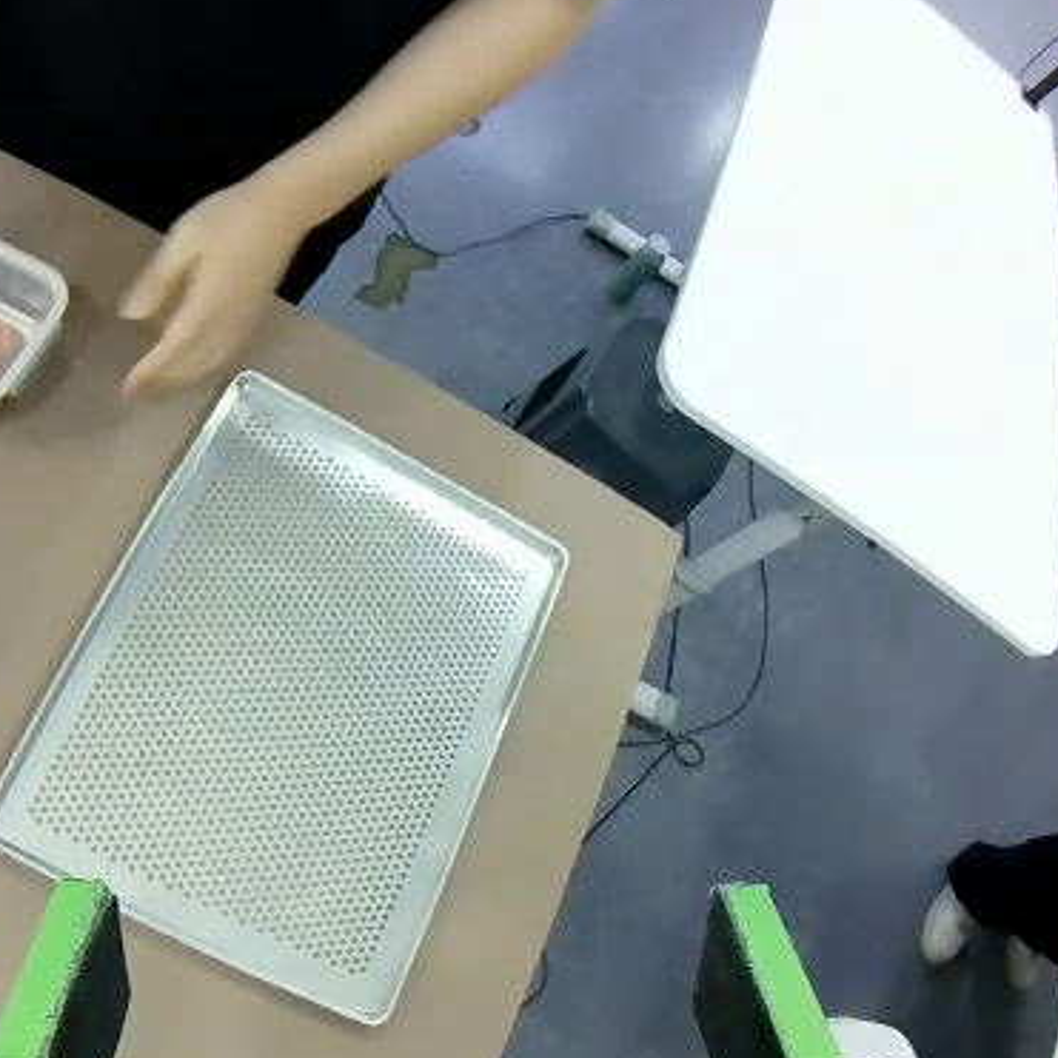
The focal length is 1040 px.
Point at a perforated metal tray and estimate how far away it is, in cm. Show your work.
Location: (283, 682)
Edges: (101, 597), (479, 790)
Apparent size = √((479 − 101)² + (790 − 597)²) = 424 px
Actual size ≈ 30.8 cm
Depth = focal length × actual size / apparent size = 1040 × 30.8 / 424 = 75.5 cm
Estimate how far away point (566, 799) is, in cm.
78.7
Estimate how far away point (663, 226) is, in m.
2.26
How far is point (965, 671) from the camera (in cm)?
218.7
